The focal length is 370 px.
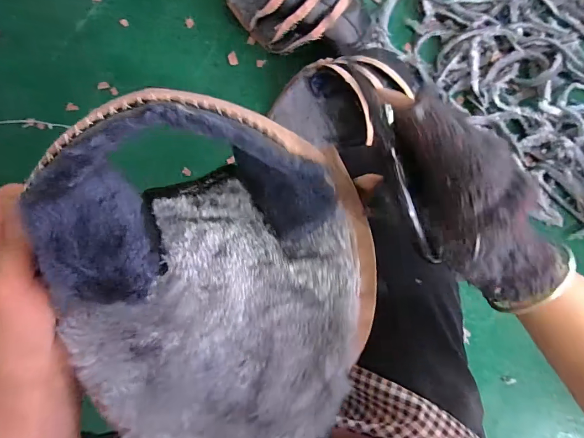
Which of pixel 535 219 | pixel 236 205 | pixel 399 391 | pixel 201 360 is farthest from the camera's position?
pixel 535 219

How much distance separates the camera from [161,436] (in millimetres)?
228

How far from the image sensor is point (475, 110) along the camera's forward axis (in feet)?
2.539

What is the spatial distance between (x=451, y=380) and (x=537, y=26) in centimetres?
79.5

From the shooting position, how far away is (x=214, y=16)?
2.681ft

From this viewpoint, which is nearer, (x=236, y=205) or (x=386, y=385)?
(x=236, y=205)

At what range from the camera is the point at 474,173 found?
8.21 inches

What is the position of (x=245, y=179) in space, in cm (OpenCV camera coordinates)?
(-3.7, -3.1, 29.0)

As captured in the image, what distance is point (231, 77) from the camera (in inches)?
31.78

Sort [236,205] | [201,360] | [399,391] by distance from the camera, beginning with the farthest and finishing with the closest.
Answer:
[399,391] > [236,205] > [201,360]

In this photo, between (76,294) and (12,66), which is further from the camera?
(12,66)

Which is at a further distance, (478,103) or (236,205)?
(478,103)

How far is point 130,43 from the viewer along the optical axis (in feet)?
2.654

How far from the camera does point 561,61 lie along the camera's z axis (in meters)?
0.761

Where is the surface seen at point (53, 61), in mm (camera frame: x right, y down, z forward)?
(-522, -345, 800)

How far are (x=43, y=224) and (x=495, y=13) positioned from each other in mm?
939

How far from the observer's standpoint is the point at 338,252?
0.874 ft

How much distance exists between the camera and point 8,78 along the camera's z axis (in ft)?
2.590

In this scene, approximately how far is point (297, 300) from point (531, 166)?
0.693 meters

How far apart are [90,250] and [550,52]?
3.030ft

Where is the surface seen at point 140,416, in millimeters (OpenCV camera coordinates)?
(-91, 117, 226)

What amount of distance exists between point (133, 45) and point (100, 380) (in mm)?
798

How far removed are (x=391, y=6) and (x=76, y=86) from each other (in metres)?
0.700
